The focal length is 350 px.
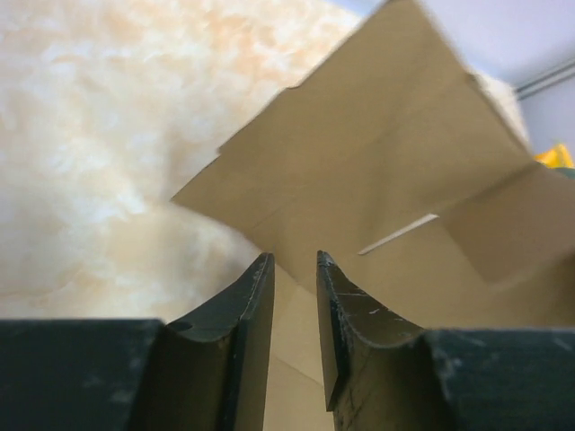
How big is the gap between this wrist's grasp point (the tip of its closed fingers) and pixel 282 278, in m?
0.15

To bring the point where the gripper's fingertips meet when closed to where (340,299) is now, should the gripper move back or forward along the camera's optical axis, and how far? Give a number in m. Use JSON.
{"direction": "back", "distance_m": 0.057}

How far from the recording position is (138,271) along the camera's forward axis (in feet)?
0.76

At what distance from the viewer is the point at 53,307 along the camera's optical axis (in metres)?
0.20

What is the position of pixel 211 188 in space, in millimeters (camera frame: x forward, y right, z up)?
(228, -52, 18)

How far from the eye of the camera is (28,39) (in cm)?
22.5

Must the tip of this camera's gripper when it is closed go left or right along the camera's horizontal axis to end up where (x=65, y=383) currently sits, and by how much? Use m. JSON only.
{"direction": "left", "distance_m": 0.021}

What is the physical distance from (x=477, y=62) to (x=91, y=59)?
65.6 cm

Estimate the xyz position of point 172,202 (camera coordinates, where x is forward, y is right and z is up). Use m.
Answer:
(0.256, -0.088, 0.010)

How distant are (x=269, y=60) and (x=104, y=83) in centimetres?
15.9

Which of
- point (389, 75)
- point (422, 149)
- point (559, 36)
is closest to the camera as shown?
point (389, 75)

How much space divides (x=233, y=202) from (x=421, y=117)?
12.9 cm

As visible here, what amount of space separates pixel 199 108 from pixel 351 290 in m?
0.24

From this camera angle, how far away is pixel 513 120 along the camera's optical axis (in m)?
0.70

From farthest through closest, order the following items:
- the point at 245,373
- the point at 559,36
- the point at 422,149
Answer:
the point at 559,36
the point at 422,149
the point at 245,373

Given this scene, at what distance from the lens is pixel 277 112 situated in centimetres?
17.3

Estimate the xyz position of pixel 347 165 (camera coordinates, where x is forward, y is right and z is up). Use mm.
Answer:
(204, 32, 29)

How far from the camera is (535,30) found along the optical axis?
58.1 centimetres

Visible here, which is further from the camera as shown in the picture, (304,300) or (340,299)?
(304,300)

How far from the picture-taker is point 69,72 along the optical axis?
23.5 centimetres

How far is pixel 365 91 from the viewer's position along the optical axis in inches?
6.49

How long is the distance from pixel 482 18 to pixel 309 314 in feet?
1.72

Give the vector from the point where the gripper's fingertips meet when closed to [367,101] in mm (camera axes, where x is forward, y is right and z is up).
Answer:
(21, 36, 75)

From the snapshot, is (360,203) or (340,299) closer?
(340,299)

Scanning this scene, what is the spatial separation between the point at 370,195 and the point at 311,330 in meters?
0.14

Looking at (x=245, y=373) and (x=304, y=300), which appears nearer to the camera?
(x=245, y=373)

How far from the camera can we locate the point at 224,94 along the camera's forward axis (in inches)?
11.97
